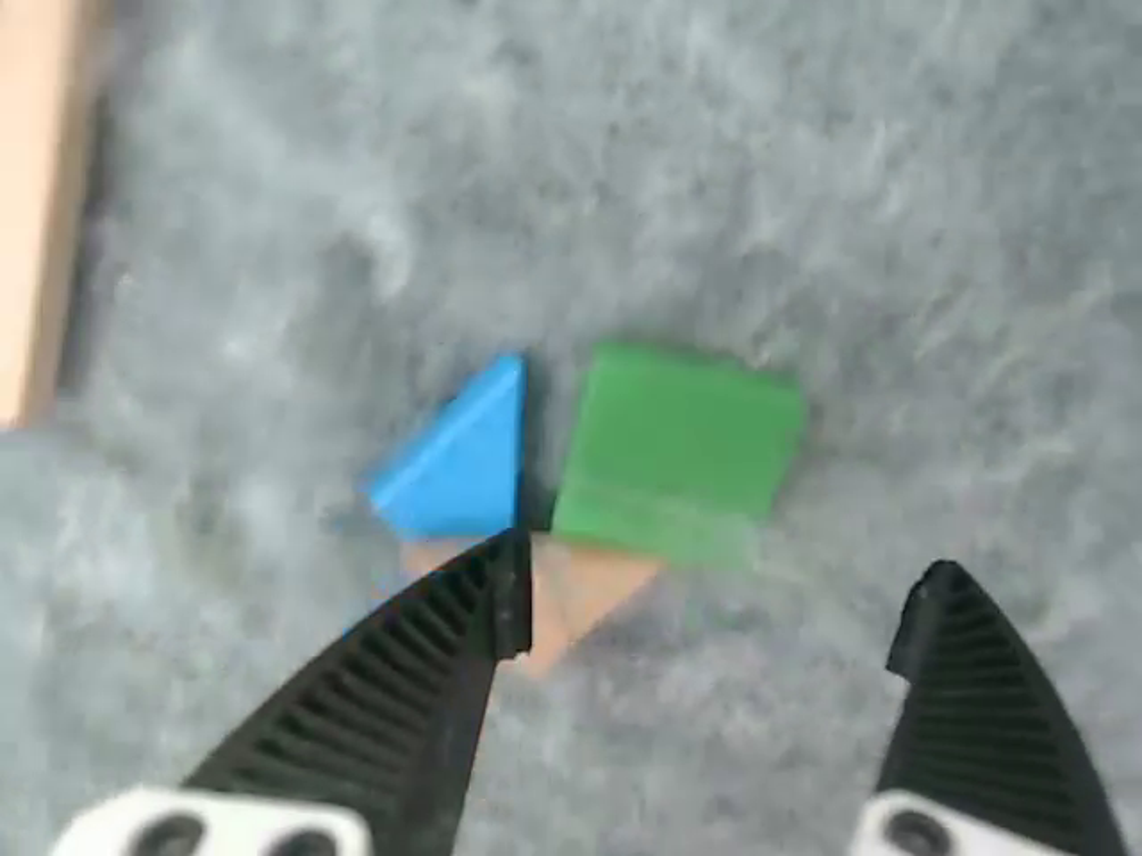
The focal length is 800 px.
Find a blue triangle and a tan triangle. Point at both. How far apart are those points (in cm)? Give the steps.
Blue triangle: pixel (457, 464), depth ≈ 13.3 cm
Tan triangle: pixel (582, 596), depth ≈ 14.3 cm
Difference in the image plane ≈ 3.2 cm
Depth difference = 14.3 - 13.3 = 1.0 cm
Straight-line distance = sqrt(difference in the image plane^2 + depth difference^2) = sqrt(3.2^2 + 1.0^2) = 3.4 cm
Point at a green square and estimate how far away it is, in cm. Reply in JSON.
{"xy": [677, 446], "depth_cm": 13.2}
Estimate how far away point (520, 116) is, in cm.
11.9
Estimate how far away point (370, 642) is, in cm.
10.0
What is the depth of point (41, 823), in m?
0.176
